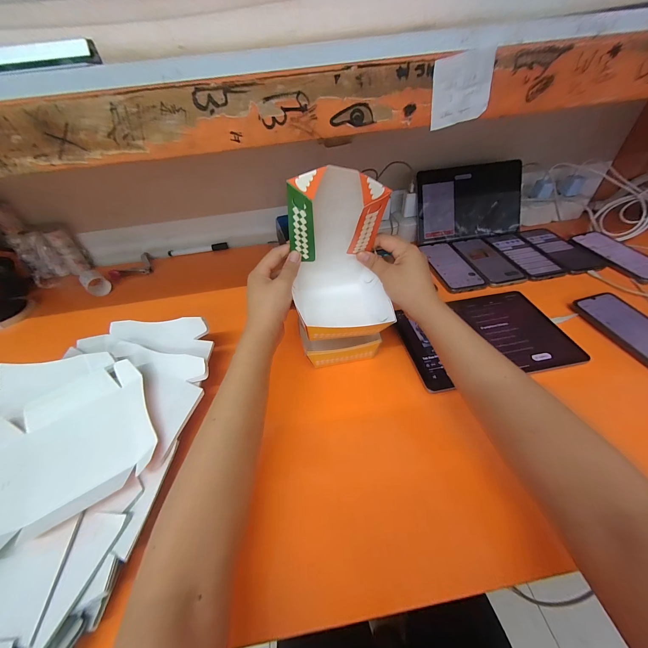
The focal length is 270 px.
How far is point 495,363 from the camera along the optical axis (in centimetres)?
26.5

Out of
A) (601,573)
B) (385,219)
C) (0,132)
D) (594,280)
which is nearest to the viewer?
(601,573)

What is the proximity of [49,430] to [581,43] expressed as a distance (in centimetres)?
71.6

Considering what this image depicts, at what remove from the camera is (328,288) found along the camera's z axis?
39.2 centimetres

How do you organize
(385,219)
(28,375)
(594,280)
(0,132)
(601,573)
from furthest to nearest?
(385,219) > (594,280) > (28,375) > (0,132) > (601,573)

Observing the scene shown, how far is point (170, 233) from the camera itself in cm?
68.7

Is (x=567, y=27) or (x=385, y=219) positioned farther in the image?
(x=385, y=219)

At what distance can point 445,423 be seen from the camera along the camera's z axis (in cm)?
36.3

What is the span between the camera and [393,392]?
40.7cm

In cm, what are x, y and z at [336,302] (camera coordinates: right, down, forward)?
(1.8, -3.0, 39.4)

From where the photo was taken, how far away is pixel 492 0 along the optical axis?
0.495 m

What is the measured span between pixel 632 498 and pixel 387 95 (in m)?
0.385

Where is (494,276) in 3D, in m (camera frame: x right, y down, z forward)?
(0.333, -0.094, 0.539)

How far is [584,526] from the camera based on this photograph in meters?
0.200

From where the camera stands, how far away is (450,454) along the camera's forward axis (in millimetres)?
350

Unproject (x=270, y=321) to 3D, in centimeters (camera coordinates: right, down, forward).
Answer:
(-5.9, -0.3, 30.2)

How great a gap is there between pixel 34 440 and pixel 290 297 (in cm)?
35.2

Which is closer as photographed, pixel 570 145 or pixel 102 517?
pixel 102 517

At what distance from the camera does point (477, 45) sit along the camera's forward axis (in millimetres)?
256

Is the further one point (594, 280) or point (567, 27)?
point (594, 280)

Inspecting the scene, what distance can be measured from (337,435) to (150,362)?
0.287 m

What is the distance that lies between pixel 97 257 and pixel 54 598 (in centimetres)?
69.1

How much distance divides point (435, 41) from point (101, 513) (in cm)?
56.8
